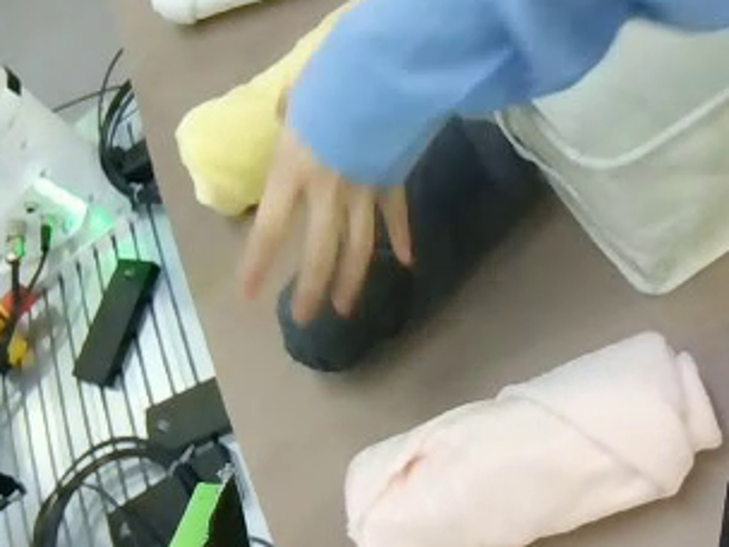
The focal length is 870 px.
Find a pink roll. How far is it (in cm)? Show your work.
Location: (600, 435)
Edges: (351, 533), (707, 394)
Size in the image = √((707 - 351)² + (533 - 394)²) = 382 px
True size ≈ 21.2 cm
Distance from the camera = focal length · true size / size in the image = 870 · 21.2 / 382 = 48.3 cm
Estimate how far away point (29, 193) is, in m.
0.965
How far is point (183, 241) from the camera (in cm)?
74.1
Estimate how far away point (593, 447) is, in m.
0.444
